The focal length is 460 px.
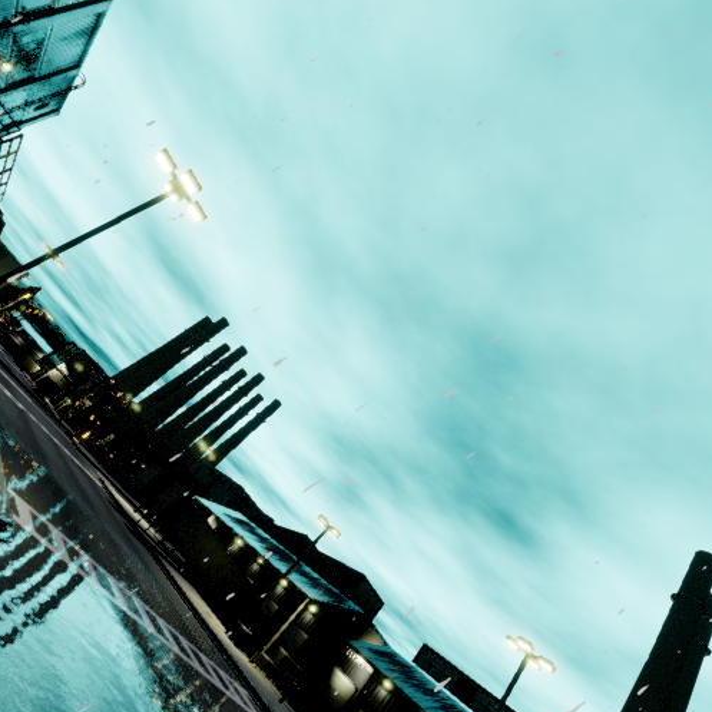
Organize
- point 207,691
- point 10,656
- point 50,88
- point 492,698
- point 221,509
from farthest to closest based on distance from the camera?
point 221,509
point 492,698
point 50,88
point 207,691
point 10,656

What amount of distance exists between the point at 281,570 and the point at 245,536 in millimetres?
7905

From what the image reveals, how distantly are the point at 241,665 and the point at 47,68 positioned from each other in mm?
33873

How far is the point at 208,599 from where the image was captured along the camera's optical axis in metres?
42.5

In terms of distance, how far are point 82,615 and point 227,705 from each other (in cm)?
789

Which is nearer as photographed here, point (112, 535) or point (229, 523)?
point (112, 535)

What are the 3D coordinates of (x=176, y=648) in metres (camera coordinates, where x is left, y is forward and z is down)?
(6.44, 15.97, 10.53)

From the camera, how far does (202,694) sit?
13.9 metres

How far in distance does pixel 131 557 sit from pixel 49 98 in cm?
2829

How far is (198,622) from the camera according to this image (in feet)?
83.2

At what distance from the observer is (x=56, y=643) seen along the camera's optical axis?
27.1 ft

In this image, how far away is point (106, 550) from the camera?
1971 centimetres

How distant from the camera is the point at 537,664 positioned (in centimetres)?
2147

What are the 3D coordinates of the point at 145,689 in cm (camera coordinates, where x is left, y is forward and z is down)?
(481, 1011, 764)

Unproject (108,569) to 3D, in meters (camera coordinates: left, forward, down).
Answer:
(9.34, 16.97, 8.08)

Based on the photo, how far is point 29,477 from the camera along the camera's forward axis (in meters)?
18.4

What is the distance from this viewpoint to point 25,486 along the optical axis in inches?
652

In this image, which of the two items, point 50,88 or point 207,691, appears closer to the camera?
point 207,691

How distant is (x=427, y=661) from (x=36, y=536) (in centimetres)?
3948

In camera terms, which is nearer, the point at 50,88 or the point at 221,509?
the point at 50,88

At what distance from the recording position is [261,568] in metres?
46.5

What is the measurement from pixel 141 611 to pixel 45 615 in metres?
8.29

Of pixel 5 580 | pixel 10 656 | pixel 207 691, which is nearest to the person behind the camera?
pixel 10 656
